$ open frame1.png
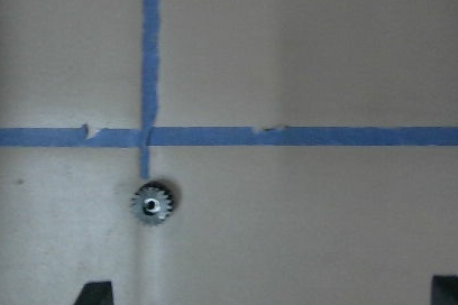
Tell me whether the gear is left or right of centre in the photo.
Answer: left
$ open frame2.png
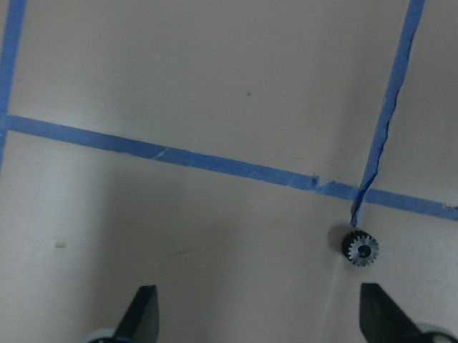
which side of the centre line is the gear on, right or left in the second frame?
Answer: right
